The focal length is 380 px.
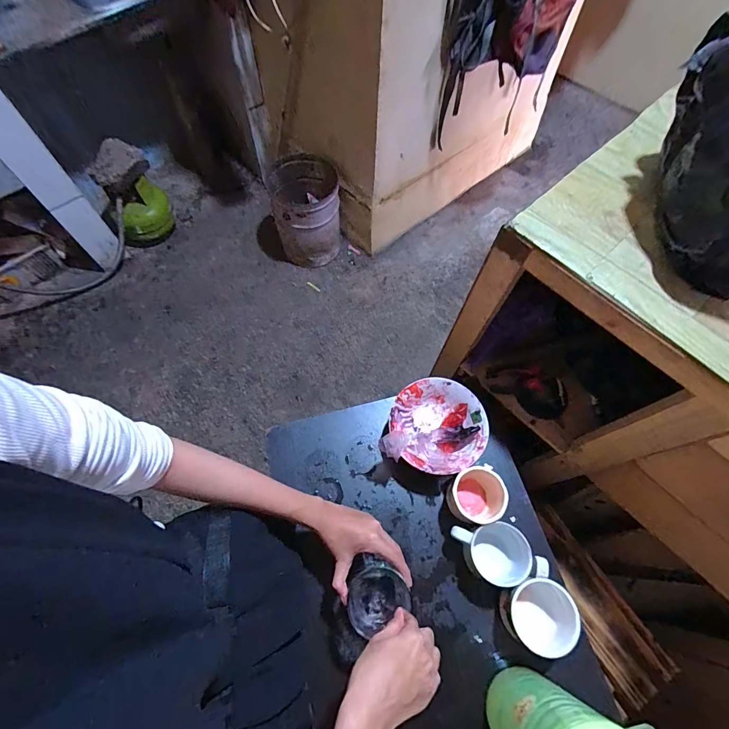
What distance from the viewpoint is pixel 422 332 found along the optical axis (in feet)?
5.10

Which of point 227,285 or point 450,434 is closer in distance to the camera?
point 450,434

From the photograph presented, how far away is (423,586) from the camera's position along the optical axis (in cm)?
56.5

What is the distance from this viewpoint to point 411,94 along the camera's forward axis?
1.30 m

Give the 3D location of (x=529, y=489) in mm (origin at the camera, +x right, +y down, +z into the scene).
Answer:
(360, 273, 838)

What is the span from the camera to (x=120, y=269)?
1676 millimetres

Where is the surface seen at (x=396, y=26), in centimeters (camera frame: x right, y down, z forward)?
(9.0, -97.2, 110.2)

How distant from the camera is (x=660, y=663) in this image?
2.050ft

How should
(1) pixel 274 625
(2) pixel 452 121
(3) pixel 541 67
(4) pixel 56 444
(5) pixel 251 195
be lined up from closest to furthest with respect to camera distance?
(4) pixel 56 444 < (1) pixel 274 625 < (3) pixel 541 67 < (2) pixel 452 121 < (5) pixel 251 195

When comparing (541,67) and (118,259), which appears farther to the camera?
(118,259)

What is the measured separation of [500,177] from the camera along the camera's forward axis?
2.06 m

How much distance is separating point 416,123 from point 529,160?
3.667ft

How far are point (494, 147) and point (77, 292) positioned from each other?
80.28 inches

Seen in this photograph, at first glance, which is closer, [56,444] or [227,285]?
[56,444]

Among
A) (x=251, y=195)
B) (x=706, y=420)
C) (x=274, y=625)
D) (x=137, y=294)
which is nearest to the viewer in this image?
(x=274, y=625)

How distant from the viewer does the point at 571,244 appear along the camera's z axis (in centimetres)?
46.6

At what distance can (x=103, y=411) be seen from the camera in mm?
307

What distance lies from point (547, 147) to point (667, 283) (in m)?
2.29

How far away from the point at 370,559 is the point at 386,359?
41.13 inches

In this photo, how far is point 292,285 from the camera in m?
1.65

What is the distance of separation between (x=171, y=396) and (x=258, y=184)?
116.7cm

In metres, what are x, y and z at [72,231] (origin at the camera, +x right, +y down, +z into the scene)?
(-1.192, -0.544, 1.536)

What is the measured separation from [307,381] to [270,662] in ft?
3.67
